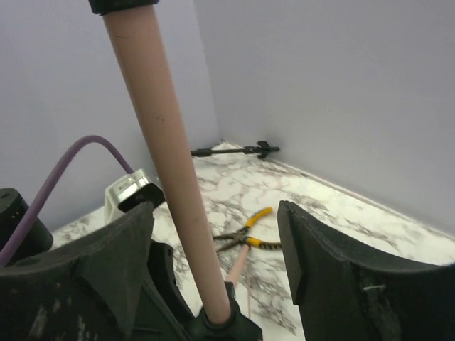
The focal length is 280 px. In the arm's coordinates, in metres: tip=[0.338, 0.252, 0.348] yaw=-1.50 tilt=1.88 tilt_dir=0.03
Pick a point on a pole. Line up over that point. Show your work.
Pole: at (167, 163)
Going straight down, the gripper lands at: (242, 323)
Error right in the image ≈ -0.018 m
Error up in the image ≈ -0.007 m (as if seen from straight overhead; perspective puts the point's pixel above the landing spot)
Image right, in the arm's axes = (cos(yaw), sin(yaw)) = (cos(-1.50), sin(-1.50)) = (0.071, -0.997)
Image up, in the arm's axes = (-sin(yaw), cos(yaw)) = (0.997, 0.071)
Move = error right × image right + error up × image up = -0.018 × (0.071, -0.997) + (-0.007) × (0.997, 0.071) = (-0.008, 0.017) m
New position = tip + move = (0.338, 0.252) + (-0.008, 0.017) = (0.330, 0.269) m
Length of the move = √((-0.008)² + 0.017²) = 0.019 m
Lined up to begin with (within 0.02 m)? 0.019 < 0.02, so yes
